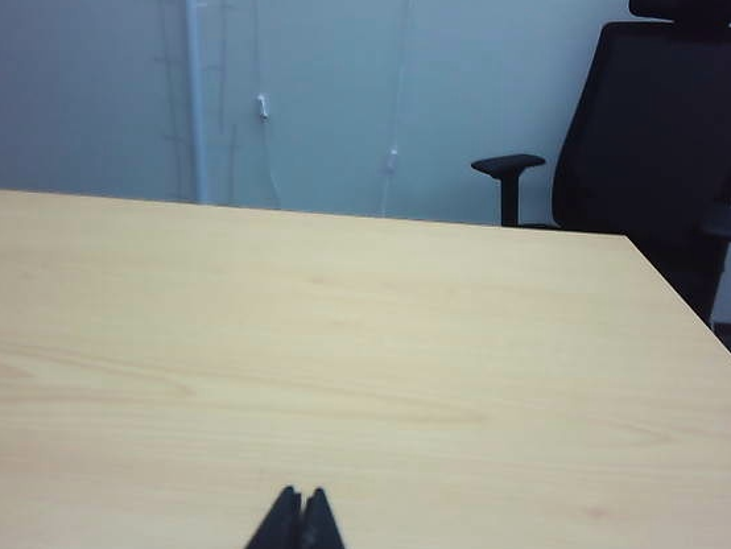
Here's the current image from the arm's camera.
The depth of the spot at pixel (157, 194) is 189.7 centimetres.
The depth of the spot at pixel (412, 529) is 30.2 centimetres.
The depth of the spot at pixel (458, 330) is 49.1 centimetres.
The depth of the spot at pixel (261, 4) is 165.6 centimetres.
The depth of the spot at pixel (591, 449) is 36.5 centimetres.
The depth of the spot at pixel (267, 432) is 36.4 centimetres.
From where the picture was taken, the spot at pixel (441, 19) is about 162.9 centimetres away.
